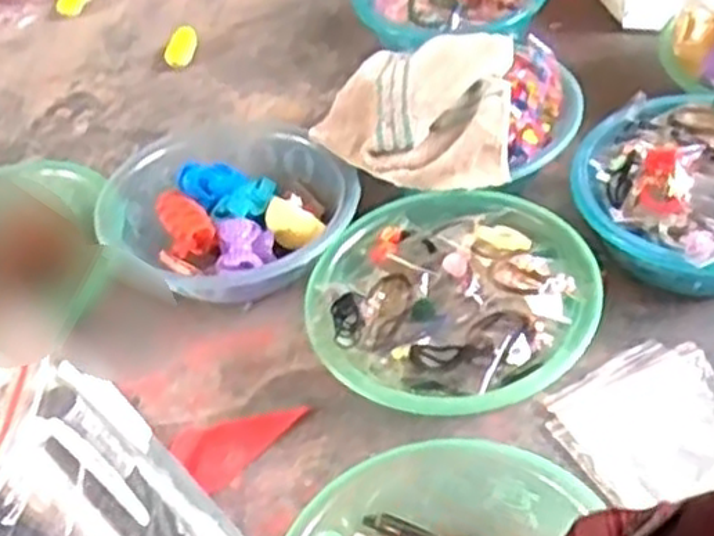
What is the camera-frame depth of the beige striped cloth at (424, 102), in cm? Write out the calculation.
Opposite edges: (308, 132), (508, 132)
Physical size parallel to the image plane ~ 19.3 cm
Size in the image = 508 - 308 = 200 px
Focal length ~ 900 px
Distance from the camera = focal length * physical size / size in the image = 900 * 19.3 / 200 = 86.8 cm
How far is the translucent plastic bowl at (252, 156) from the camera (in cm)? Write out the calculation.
Opposite edges: (93, 212), (355, 212)
Physical size parallel to the image plane ~ 25.1 cm
Size in the image = 355 - 93 = 262 px
Distance from the camera = focal length * physical size / size in the image = 900 * 25.1 / 262 = 86.2 cm
